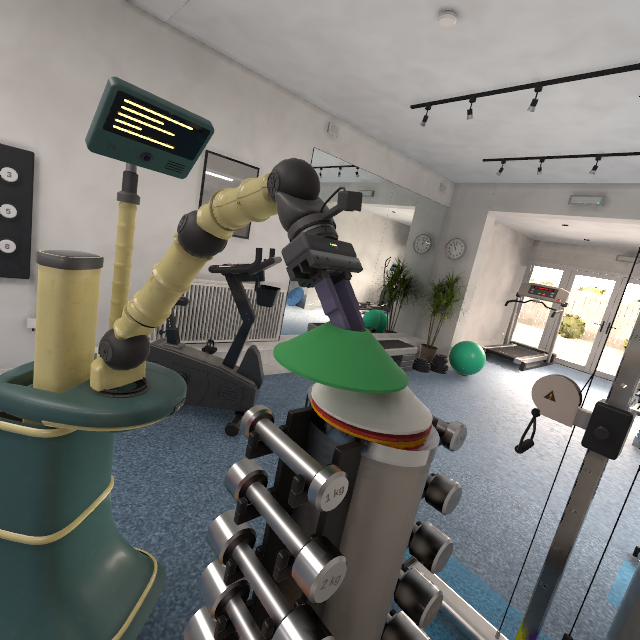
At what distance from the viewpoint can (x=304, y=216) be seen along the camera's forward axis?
1.604 feet

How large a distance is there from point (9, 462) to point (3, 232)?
211.0 centimetres

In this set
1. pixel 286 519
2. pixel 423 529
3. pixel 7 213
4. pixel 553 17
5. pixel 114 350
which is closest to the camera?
pixel 286 519

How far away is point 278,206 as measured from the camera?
50.3 cm

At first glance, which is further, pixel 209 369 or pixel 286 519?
pixel 209 369

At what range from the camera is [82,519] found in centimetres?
97.8

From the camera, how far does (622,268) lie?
6.824 metres

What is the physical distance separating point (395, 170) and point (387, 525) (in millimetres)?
4634

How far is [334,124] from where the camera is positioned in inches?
145.57

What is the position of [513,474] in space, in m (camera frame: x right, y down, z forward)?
(1.491, 1.191, 2.774)

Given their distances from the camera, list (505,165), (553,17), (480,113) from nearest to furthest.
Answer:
(553,17) < (480,113) < (505,165)

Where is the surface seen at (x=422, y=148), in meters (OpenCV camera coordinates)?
(1.184, -1.981, 4.158)

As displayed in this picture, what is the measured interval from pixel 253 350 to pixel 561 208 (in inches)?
164.36

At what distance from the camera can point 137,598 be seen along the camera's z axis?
1.084 m

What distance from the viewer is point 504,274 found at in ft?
24.400

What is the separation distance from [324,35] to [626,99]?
2026 millimetres

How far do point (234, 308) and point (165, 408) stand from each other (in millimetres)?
2557

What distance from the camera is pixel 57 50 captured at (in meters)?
2.248

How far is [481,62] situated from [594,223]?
4007 millimetres

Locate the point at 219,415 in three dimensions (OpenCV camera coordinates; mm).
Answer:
(-772, 734, 2766)

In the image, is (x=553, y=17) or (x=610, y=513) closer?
(x=553, y=17)

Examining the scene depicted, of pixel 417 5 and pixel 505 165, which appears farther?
pixel 505 165

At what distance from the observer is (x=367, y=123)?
12.224 feet
